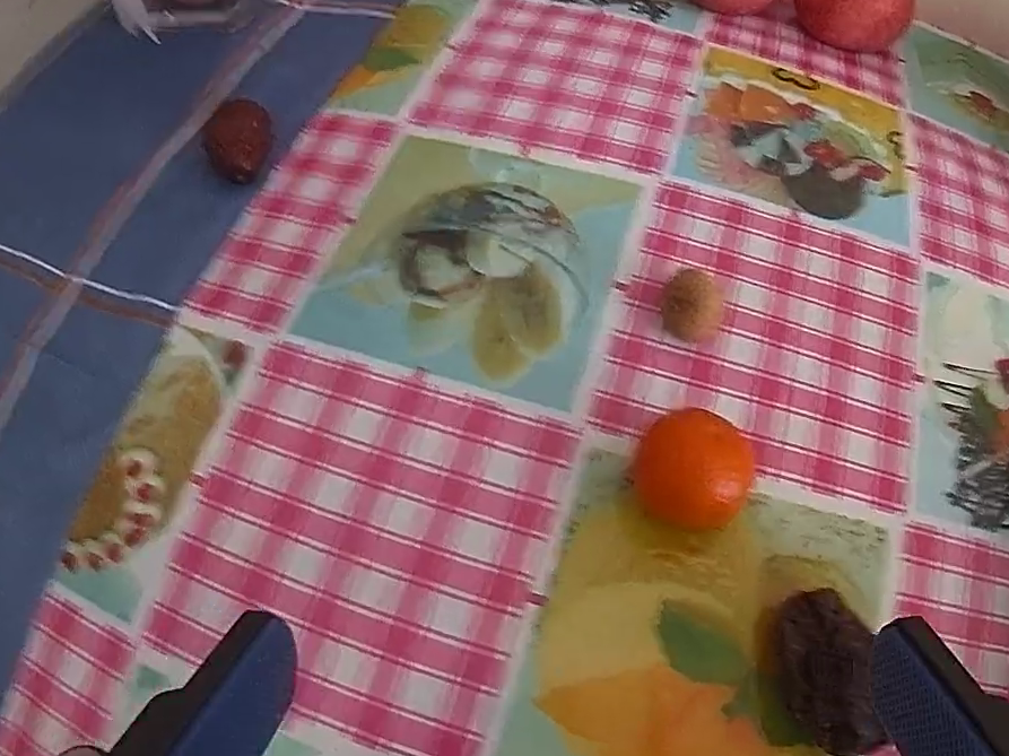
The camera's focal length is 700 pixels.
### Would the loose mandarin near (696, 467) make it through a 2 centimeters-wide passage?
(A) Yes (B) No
(B) No

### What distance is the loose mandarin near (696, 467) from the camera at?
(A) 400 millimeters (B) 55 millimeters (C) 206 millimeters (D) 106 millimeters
(C) 206 millimeters

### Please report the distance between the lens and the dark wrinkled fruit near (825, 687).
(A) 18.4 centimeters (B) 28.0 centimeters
(A) 18.4 centimeters

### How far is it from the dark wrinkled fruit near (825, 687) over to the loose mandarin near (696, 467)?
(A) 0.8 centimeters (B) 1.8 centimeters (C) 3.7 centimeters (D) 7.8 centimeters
(D) 7.8 centimeters

